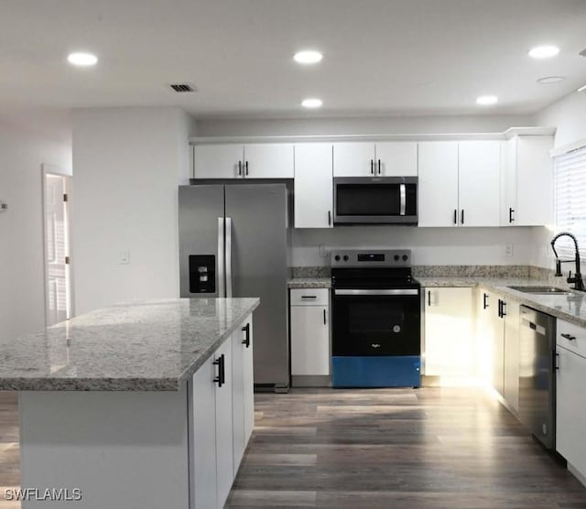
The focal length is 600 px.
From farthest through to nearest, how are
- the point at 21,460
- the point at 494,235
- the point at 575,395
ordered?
the point at 494,235
the point at 575,395
the point at 21,460

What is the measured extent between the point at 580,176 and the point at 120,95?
11.3 ft

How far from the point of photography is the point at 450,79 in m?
4.09

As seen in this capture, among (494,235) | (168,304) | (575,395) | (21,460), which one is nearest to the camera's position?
(21,460)

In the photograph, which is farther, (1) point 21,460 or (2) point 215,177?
(2) point 215,177

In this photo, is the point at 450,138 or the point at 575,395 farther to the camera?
the point at 450,138

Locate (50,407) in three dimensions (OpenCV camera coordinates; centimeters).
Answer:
(-76, 48, 189)

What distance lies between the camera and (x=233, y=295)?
483 centimetres

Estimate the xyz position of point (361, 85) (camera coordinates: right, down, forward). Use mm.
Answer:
(480, -1188, 4250)

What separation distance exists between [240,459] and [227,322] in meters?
0.83

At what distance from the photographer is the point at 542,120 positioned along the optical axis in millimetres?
5098

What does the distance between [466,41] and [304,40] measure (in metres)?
0.88

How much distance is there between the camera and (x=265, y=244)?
4.82 meters

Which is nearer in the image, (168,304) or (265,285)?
(168,304)

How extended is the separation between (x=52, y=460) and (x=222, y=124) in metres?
4.04

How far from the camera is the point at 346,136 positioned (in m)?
5.14

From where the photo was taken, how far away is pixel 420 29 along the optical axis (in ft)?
10.1

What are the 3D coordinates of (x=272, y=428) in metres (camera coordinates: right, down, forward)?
(-0.14, 1.15, 3.99)

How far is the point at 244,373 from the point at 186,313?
1.59 feet

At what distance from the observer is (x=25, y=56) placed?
348cm

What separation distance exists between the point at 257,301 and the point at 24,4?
1945 mm

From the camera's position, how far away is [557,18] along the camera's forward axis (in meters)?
2.92

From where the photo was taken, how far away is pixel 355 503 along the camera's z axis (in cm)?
288
